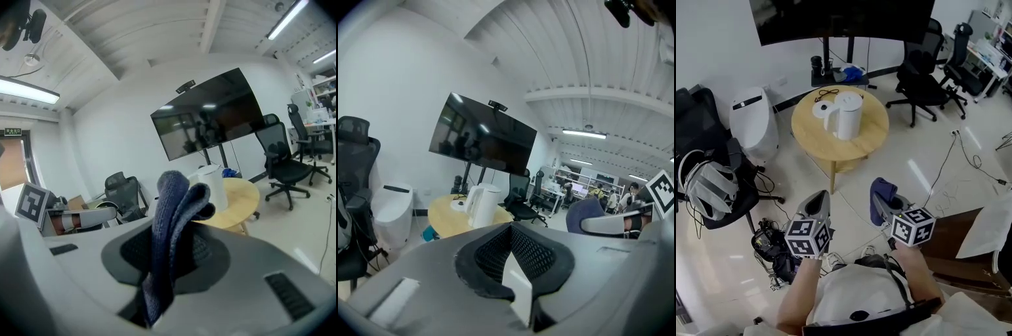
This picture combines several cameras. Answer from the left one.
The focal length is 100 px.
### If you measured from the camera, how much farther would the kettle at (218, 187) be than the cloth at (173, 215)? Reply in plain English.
The kettle at (218, 187) sits deeper in the scene than the cloth at (173, 215), by 384 mm.

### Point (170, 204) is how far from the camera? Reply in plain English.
Measured from the camera, point (170, 204) is 79 mm away.

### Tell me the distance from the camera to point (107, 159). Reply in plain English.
From the look of it, point (107, 159) is 1594 mm from the camera.

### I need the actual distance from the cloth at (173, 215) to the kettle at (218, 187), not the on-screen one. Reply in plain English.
In the real scene, the cloth at (173, 215) and the kettle at (218, 187) are separated by 461 mm, point to point.

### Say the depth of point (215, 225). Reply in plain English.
The camera depth at point (215, 225) is 404 mm.

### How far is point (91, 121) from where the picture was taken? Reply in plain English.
From where the picture was taken, point (91, 121) is about 1495 mm away.

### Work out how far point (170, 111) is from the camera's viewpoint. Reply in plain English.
The image puts point (170, 111) at a depth of 1099 mm.

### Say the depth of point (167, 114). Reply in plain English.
Point (167, 114) appears at a camera distance of 1132 mm.

